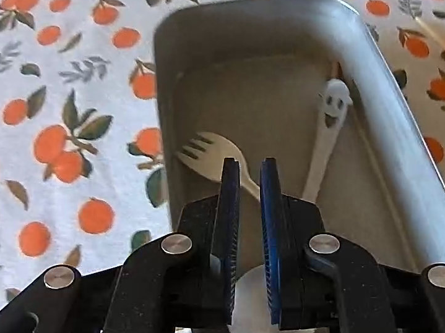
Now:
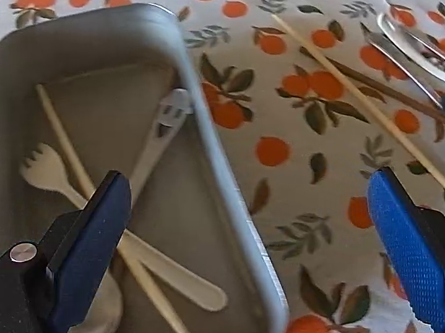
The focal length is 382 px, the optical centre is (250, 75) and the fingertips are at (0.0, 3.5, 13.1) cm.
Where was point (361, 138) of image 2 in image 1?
out of view
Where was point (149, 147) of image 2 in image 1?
[321, 137]
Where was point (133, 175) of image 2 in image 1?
[312, 165]
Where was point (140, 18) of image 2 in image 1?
[311, 10]
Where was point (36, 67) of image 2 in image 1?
[197, 49]
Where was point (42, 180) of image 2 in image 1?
[213, 171]
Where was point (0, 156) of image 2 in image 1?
[170, 145]
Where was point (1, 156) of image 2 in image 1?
[171, 144]
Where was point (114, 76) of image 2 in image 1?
[271, 65]
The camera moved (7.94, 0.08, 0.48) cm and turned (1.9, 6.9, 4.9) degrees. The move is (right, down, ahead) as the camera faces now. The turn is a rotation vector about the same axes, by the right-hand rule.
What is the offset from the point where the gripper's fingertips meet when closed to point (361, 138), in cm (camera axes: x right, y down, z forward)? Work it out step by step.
In image 1: out of view, so can't triangulate
Estimated depth ≈ 24.4 cm
Right of the camera ≈ 7.4 cm
Down from the camera ≈ 4.2 cm
From the fingertips = (right, down, depth) - fingertips = (7.4, 4.2, 24.4) - (0.0, 3.5, 13.1) = (7.4, 0.7, 11.3) cm
Between the fingers? no
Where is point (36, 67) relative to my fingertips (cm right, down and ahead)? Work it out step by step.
In image 1: (197, 49)
Lens distortion: too large to triangulate
Estimated depth ≈ 22.9 cm
Right of the camera ≈ -14.5 cm
Down from the camera ≈ -0.6 cm
From the fingertips = (right, down, depth) - fingertips = (-14.5, -0.6, 22.9) - (0.0, 3.5, 13.1) = (-14.5, -4.1, 9.8) cm
Between the fingers? no
